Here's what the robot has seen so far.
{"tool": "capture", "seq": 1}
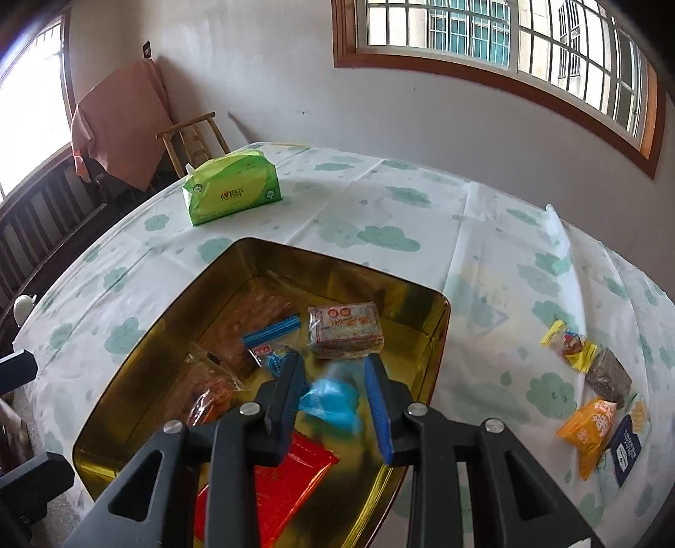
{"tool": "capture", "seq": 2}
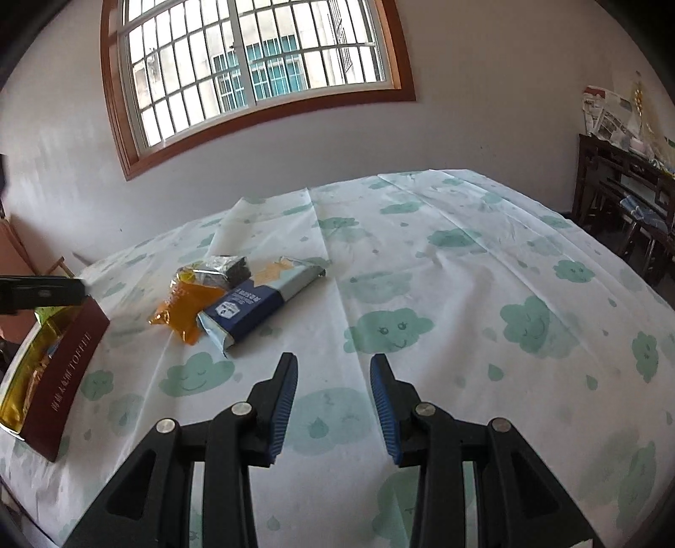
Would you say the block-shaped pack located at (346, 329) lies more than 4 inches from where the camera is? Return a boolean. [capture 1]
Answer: True
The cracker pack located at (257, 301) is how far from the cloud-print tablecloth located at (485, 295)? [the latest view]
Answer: Roughly 7.8 inches in a straight line.
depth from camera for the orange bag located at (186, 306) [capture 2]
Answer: The orange bag located at (186, 306) sits about 8.8 inches away.
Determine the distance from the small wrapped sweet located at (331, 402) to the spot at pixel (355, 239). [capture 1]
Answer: The distance is about 7.6 inches.
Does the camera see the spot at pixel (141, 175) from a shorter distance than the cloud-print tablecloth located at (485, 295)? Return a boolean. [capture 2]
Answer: False
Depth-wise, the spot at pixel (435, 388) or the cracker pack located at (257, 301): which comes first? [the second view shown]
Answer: It looks like the spot at pixel (435, 388) is nearer.
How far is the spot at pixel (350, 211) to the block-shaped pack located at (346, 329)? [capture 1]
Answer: Looks like 7.7 inches.
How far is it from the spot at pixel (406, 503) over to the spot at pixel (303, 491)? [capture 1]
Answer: It's about 2.5 inches.
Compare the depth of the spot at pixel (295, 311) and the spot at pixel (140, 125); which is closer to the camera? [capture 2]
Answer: That's the spot at pixel (295, 311).
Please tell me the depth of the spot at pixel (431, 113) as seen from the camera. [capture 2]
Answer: Looks like 39.0 inches.
